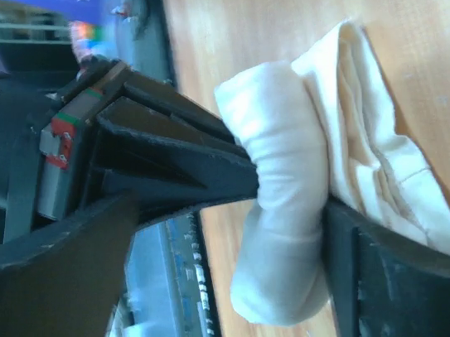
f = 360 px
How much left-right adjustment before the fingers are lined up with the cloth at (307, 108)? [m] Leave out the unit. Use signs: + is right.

0.031

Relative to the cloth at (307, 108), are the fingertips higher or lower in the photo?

lower

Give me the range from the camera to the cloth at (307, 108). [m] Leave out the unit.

0.130

